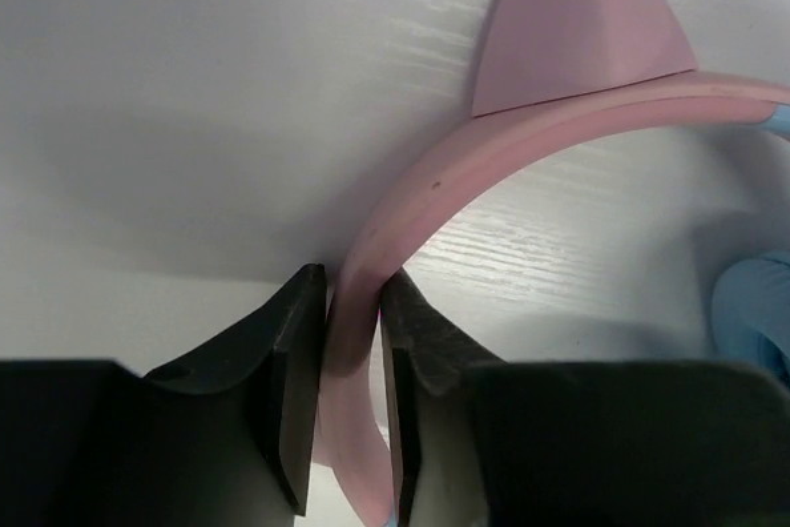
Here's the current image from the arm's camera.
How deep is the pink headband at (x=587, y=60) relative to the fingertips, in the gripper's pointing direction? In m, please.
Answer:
about 0.022 meters
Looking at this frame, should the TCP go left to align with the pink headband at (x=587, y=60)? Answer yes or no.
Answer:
no
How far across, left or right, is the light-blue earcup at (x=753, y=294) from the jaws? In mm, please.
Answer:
110 millimeters to the right
